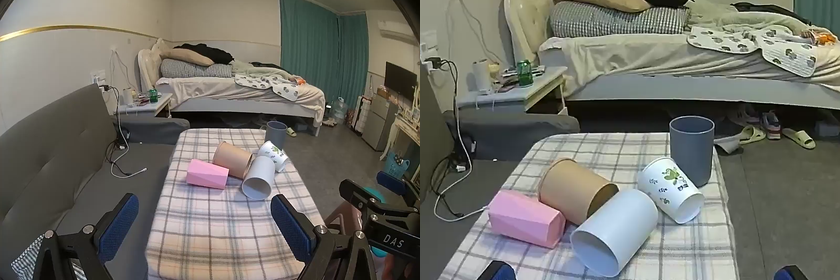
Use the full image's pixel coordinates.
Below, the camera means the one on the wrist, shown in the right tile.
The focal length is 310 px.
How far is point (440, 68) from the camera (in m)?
1.06
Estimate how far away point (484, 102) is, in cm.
118.7
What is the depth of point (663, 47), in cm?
152.8
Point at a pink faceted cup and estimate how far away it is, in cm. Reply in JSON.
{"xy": [527, 219], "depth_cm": 37.9}
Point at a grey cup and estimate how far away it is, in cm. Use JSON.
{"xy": [692, 150], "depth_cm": 46.5}
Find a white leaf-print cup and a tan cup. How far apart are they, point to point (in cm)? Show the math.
White leaf-print cup: at (671, 190), depth ≈ 41.7 cm
Tan cup: at (577, 196), depth ≈ 39.3 cm
Difference in the image plane ≈ 12.3 cm
Depth difference = 41.7 − 39.3 = 2.4 cm
Distance = √(difference in the image plane² + depth difference²) = √(12.3² + 2.4²) = 12.5 cm
